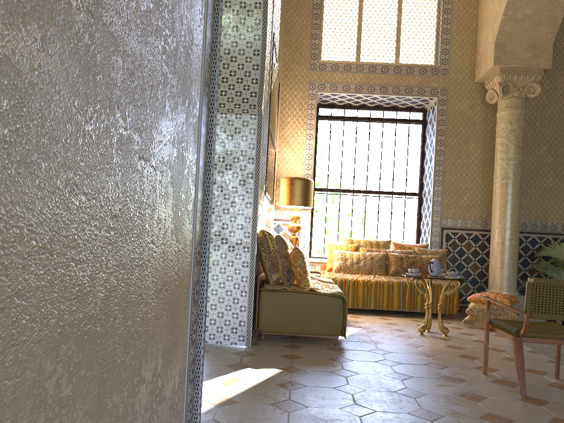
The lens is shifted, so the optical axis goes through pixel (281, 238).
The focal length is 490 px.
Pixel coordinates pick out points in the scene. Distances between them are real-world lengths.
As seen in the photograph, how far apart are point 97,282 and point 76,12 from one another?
2.43ft

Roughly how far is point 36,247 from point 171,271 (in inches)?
47.8

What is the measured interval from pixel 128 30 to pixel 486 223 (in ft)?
36.3

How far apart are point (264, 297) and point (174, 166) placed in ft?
15.6

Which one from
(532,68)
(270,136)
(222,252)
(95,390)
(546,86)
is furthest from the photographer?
(546,86)

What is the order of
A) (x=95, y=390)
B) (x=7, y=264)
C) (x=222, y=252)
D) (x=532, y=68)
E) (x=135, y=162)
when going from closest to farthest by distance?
(x=7, y=264) → (x=95, y=390) → (x=135, y=162) → (x=222, y=252) → (x=532, y=68)

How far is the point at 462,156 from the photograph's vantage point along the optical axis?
11.4m

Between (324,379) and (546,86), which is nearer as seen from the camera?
(324,379)

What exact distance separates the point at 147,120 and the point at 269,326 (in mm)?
5317

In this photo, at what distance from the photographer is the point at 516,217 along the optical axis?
34.2 ft

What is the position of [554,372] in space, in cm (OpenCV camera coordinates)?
(321, 157, 573)

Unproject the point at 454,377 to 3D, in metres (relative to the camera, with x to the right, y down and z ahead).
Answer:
(1.96, 1.58, 5.53)

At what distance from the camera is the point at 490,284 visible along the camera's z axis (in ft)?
34.9

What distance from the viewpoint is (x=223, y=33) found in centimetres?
650

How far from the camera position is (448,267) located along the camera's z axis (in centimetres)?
1137

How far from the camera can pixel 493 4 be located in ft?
34.3

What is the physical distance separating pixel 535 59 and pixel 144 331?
36.0 ft

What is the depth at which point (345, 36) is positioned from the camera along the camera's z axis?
38.5 feet

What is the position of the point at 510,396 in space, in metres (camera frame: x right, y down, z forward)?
(2.30, 1.59, 4.91)

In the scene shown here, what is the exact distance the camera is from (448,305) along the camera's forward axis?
10.1 m

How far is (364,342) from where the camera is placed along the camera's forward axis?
7.25 meters

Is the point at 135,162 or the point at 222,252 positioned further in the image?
the point at 222,252

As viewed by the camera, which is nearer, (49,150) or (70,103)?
(49,150)
